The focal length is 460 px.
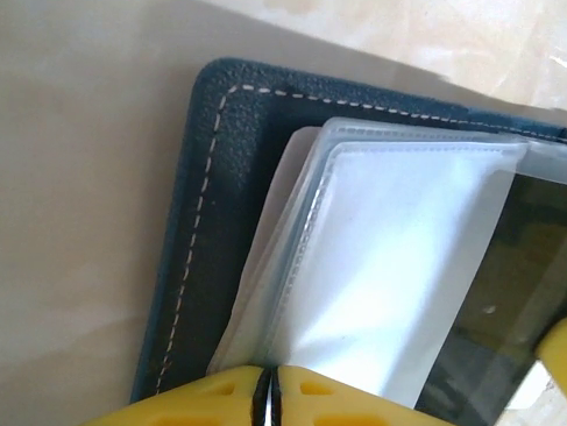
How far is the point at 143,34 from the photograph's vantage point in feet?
0.20

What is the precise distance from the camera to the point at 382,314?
0.10 meters

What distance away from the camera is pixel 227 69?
63mm

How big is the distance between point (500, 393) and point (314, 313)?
0.318 feet

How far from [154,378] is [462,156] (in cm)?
7.2

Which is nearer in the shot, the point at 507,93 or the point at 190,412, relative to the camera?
the point at 190,412

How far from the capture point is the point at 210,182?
69mm

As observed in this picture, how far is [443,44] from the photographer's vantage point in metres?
0.09

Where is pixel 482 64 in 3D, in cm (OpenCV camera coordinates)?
(4.2, -3.1, 9.9)

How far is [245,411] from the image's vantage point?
69 mm

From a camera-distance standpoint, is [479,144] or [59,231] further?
[479,144]

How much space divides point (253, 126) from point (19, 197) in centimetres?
3.4

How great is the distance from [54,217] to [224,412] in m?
0.04

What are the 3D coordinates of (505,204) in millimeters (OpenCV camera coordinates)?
(52, -2, 109)

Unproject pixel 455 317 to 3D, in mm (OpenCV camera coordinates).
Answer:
(44, 27, 118)

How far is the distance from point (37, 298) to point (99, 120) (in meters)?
0.03

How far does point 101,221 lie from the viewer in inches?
2.62

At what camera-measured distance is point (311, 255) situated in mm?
81

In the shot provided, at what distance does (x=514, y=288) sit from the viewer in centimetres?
12.6

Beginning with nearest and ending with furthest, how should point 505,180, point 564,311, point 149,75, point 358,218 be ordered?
point 149,75 < point 358,218 < point 505,180 < point 564,311

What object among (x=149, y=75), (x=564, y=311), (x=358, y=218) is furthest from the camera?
(x=564, y=311)

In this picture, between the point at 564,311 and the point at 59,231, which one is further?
the point at 564,311
